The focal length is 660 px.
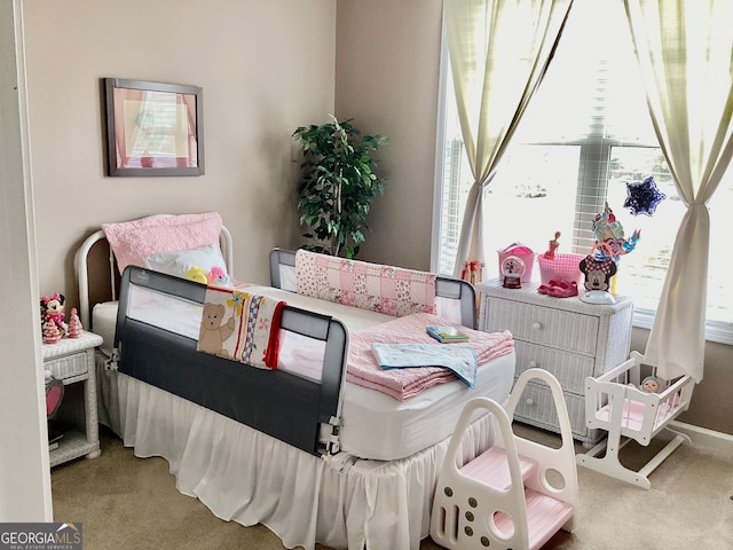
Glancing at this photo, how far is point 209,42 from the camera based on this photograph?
11.6 ft

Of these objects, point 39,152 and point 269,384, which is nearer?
point 269,384

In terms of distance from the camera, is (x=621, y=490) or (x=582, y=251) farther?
(x=582, y=251)

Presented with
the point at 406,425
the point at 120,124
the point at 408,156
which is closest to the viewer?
the point at 406,425

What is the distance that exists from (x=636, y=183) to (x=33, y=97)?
267 cm

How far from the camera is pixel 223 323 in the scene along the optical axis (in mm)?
2484

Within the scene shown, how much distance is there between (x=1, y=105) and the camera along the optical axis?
1.38 feet

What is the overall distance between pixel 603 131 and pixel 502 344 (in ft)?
4.33

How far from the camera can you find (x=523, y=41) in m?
3.35

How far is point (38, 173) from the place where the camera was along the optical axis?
295cm

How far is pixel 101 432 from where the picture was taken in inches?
122

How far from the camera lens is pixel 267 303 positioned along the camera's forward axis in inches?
92.2

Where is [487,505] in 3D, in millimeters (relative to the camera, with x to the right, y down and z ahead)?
(389, 744, 2139)

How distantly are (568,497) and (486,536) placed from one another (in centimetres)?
38

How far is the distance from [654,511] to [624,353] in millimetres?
815

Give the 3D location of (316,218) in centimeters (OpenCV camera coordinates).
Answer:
(-29, -33, 387)

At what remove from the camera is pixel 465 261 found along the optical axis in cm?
368

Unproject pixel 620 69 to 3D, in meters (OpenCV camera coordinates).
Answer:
(1.22, -0.99, 3.18)

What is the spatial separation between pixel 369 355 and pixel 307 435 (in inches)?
15.0

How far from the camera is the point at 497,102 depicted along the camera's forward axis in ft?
11.4

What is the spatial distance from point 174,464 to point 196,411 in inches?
10.6

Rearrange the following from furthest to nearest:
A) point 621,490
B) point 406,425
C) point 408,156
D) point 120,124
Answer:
point 408,156
point 120,124
point 621,490
point 406,425

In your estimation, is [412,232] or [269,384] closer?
[269,384]
